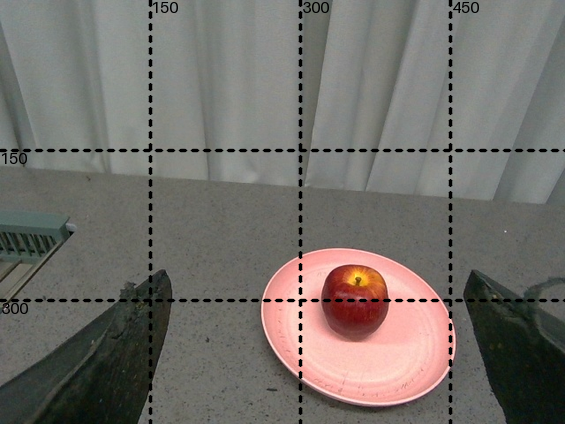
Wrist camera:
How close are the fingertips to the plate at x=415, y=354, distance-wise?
Roughly 35.8cm
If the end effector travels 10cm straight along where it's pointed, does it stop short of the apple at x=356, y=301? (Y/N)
Y
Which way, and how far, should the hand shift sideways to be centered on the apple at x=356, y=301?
Right: 7.0cm
